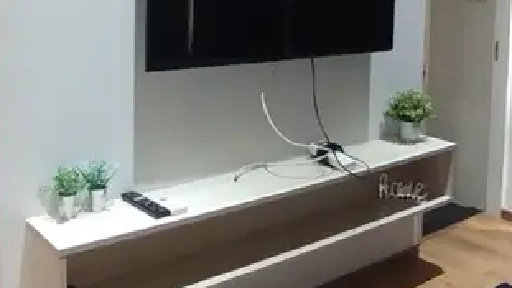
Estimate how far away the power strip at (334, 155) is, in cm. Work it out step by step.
Edge pixels: (308, 147), (356, 163)
Physical size ≈ 18.8 cm
Size in the image = √((356 − 308)² + (163 − 147)²) = 51 px
Focal length ≈ 760 px
Distance = focal length × physical size ÷ size in the image = 760 × 18.8 ÷ 51 = 280.2 cm
